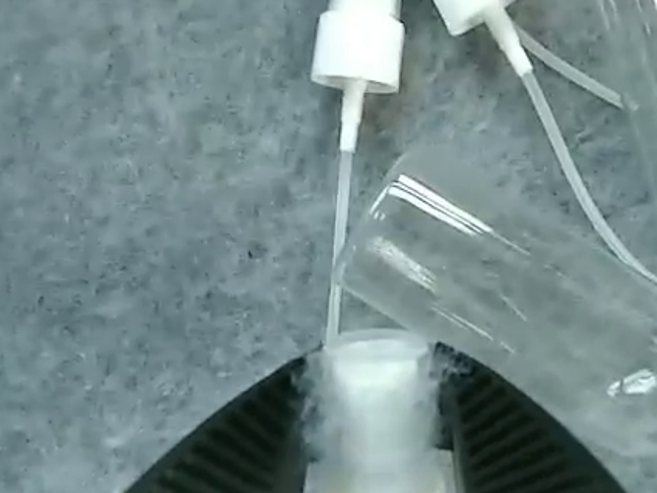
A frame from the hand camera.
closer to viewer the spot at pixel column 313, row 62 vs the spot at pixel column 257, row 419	The spot at pixel column 257, row 419
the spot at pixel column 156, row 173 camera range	20.8 cm
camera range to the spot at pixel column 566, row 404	19.2 cm
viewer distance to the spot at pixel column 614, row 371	18.9 cm
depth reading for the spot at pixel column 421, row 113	19.2 cm
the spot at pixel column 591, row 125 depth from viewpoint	18.4 cm
